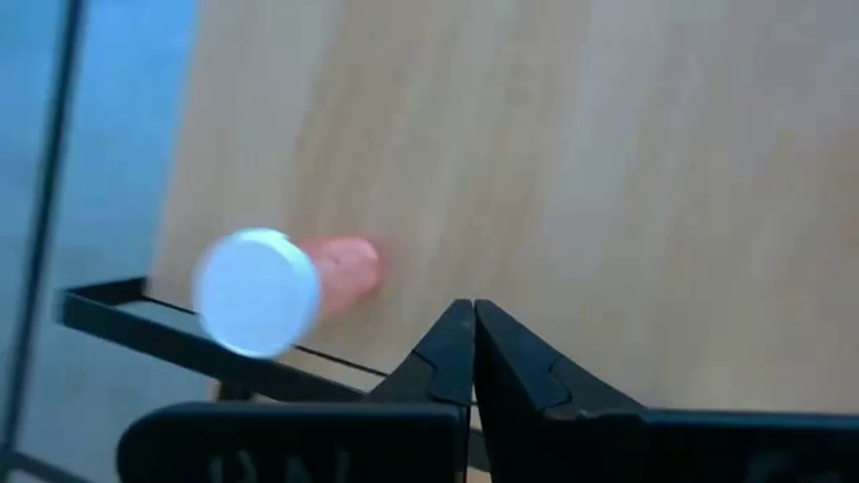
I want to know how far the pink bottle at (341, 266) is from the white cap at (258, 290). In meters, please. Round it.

0.04 m.

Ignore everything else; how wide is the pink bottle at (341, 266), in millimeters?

25 mm.

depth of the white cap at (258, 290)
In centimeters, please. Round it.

9 cm.

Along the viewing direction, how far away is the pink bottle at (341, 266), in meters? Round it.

0.13 m.

